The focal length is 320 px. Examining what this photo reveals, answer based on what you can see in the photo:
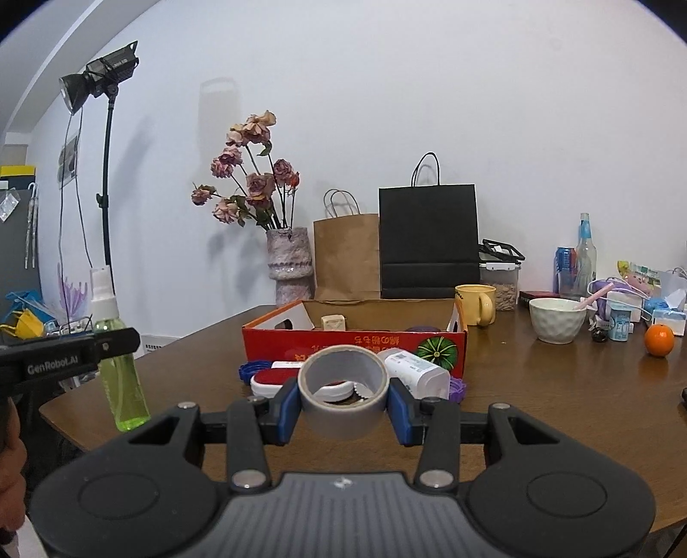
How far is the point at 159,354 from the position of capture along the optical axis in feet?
1.964

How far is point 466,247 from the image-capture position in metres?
0.748

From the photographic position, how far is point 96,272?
0.619ft

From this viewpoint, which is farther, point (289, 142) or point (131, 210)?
point (131, 210)

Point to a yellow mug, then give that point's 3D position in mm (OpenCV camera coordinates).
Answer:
[475,304], at (278, -13, 645)

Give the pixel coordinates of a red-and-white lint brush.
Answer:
[274, 380]

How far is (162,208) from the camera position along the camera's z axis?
115.9 centimetres

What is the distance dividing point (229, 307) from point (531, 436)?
46.55 inches

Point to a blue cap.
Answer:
(251, 370)

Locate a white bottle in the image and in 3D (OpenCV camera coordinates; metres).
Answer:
[419, 371], at (0.073, 0.060, 0.306)

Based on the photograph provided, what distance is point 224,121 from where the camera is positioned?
3.241ft

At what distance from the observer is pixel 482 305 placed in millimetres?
614

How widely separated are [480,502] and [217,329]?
811 millimetres

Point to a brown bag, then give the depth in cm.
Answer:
(345, 258), 90.2 cm

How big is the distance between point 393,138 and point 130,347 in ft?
2.923

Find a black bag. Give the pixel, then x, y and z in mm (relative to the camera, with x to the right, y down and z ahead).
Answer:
(430, 240), at (215, -176, 777)

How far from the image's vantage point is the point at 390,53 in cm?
76.4

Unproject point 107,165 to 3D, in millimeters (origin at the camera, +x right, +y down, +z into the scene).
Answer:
(-829, -505, 797)

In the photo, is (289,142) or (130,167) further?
(130,167)

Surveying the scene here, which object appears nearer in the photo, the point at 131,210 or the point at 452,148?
the point at 452,148

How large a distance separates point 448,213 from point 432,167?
0.184 meters

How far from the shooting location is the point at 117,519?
0.035m

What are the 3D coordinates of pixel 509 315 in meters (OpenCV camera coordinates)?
(0.401, 0.013, 0.711)
